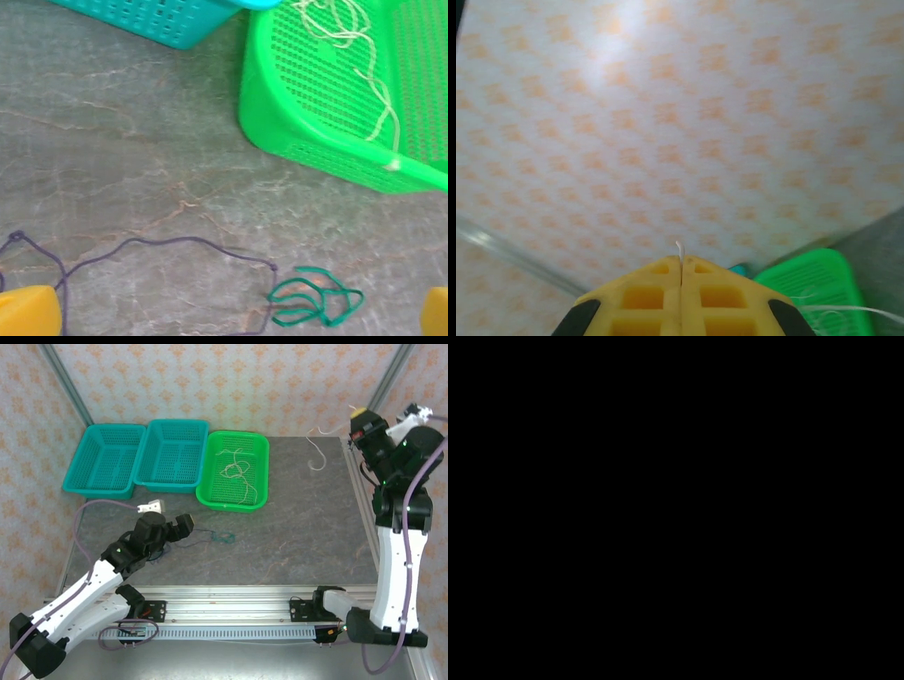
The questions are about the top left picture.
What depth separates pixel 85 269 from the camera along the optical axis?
0.757ft

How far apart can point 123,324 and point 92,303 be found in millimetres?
24

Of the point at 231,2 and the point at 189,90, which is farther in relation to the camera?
the point at 189,90

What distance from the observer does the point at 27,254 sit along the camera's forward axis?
8.67 inches

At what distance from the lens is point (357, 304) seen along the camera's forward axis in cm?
31.1

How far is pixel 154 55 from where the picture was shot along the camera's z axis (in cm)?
31.0

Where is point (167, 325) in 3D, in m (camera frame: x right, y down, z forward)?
(-0.037, 0.104, 0.239)

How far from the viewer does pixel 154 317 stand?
0.780 feet

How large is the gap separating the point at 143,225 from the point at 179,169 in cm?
5.2

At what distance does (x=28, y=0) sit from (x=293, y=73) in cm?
24.0

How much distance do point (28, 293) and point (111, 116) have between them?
0.668 ft

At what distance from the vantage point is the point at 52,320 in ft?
0.305

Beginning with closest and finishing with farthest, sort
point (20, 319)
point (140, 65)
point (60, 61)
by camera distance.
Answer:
1. point (20, 319)
2. point (60, 61)
3. point (140, 65)

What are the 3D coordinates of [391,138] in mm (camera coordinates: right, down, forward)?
(188, -33, 402)

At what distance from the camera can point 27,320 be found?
8.3 centimetres

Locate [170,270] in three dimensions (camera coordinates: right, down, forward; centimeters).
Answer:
(-3.7, 7.1, 25.3)

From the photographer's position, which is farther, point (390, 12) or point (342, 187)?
point (390, 12)

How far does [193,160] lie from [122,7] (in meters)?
0.124

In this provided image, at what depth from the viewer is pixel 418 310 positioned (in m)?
0.340

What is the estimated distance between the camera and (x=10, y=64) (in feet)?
0.838

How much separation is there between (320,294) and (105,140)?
0.689ft

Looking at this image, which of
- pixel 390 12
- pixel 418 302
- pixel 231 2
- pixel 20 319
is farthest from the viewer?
pixel 390 12
